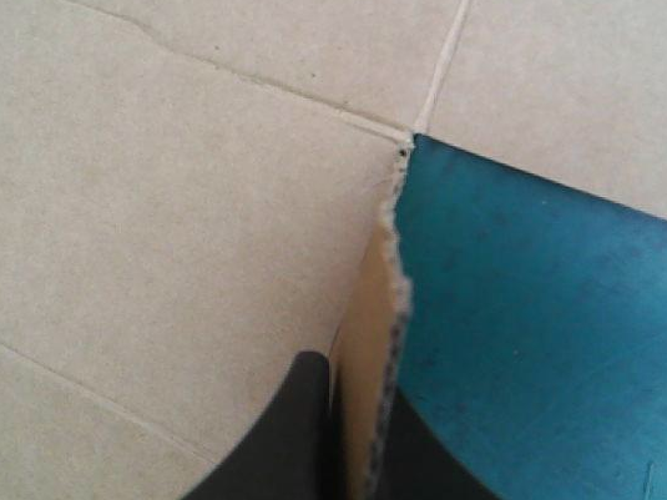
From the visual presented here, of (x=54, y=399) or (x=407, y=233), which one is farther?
(x=54, y=399)

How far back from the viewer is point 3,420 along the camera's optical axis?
198 millimetres

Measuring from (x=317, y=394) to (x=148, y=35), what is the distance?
0.363ft

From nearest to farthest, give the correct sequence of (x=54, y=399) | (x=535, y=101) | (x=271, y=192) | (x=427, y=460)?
(x=427, y=460) → (x=535, y=101) → (x=271, y=192) → (x=54, y=399)

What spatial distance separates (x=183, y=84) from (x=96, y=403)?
0.098 metres

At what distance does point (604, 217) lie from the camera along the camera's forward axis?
0.136 m

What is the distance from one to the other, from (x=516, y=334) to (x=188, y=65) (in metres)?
0.106

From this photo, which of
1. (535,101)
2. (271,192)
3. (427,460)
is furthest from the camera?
(271,192)

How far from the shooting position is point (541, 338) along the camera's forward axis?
0.144m

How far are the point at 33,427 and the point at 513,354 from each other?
0.147 meters

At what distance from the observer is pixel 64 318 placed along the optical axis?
0.184 meters

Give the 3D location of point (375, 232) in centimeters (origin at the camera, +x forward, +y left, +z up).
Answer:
(15.0, -1.0, 0.4)

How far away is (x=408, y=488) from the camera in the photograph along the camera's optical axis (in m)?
0.075

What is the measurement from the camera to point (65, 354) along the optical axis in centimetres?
18.6

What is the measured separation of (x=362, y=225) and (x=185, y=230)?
1.96 inches

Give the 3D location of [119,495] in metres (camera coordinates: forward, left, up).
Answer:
(0.188, 0.064, -0.074)

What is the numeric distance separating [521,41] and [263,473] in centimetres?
10.5

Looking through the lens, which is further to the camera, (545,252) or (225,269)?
(225,269)

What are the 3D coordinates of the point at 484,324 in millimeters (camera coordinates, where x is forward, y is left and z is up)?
(148, -36, -18)

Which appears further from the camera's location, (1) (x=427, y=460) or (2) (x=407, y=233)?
(2) (x=407, y=233)

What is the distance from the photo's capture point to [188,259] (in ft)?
0.552

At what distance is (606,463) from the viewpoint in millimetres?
144

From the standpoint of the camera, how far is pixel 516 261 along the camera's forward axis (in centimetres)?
14.3
